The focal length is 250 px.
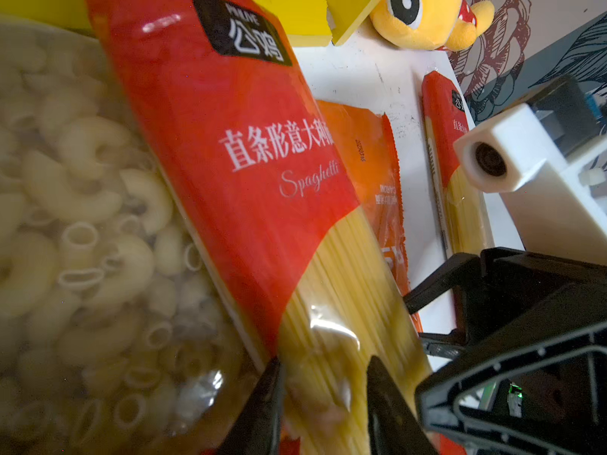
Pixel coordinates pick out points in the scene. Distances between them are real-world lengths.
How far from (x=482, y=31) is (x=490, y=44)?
5.16 inches

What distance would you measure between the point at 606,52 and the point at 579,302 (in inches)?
18.14

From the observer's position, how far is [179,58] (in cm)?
8.5

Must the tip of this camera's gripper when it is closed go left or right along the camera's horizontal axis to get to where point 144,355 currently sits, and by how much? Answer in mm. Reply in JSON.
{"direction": "left", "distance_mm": 59}

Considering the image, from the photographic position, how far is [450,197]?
10.49 inches

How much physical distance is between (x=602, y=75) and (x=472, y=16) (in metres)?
0.215

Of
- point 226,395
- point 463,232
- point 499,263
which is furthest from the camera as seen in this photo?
point 463,232

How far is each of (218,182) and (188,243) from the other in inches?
1.21

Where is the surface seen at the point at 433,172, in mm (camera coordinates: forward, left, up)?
(285, -153, 60)

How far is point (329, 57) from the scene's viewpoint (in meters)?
0.231

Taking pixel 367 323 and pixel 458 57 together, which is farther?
pixel 458 57

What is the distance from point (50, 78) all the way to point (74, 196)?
40 mm

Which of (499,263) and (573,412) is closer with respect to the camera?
(573,412)

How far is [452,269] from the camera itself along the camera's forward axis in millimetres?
155

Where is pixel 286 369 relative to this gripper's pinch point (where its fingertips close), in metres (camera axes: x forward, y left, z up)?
(-0.003, 0.013, 0.002)

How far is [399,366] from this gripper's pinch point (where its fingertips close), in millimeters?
36

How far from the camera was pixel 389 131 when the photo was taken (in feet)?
0.688

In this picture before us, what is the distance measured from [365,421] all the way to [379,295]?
43mm

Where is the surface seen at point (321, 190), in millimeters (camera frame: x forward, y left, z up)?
(103, -8, 14)

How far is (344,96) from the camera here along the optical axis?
232 millimetres

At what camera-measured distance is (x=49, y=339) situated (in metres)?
0.080

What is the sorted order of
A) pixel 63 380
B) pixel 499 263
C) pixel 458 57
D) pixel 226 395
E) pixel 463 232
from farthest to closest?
pixel 458 57
pixel 463 232
pixel 499 263
pixel 226 395
pixel 63 380

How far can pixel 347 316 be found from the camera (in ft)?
0.319

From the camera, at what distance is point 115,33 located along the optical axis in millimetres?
83

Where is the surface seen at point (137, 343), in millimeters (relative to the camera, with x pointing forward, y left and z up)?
(90, 54, -36)

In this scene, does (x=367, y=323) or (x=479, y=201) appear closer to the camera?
(x=367, y=323)

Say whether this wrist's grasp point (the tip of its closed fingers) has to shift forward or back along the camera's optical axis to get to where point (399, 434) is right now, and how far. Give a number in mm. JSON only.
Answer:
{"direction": "back", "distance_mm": 34}
